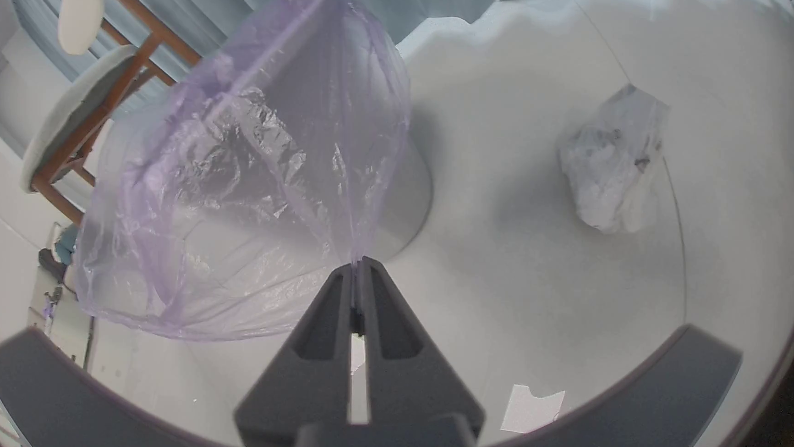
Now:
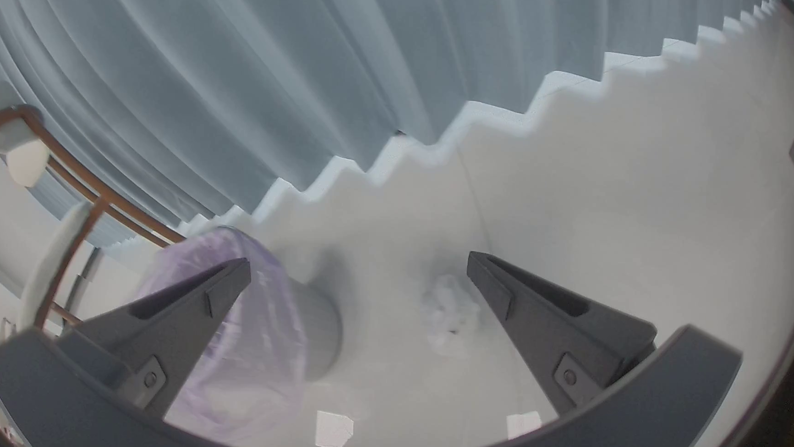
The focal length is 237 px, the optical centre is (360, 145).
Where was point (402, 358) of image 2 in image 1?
[531, 235]
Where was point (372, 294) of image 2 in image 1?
[483, 148]
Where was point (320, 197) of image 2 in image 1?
[409, 56]
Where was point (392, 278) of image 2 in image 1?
[513, 130]
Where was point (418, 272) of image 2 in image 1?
[550, 123]
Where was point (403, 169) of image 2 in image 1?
[517, 28]
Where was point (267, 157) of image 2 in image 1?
out of view
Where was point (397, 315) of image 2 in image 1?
[523, 174]
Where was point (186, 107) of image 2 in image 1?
out of view
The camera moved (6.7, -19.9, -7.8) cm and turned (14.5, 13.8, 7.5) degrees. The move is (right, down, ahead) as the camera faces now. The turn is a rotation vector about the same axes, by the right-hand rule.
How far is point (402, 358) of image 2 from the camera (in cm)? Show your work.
In image 1: (531, 235)
Lens distortion: too large to triangulate
Estimated depth ≈ 27.4 cm
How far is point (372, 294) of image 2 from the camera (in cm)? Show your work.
In image 1: (483, 148)
Lens distortion: too large to triangulate
Estimated depth ≈ 37.4 cm
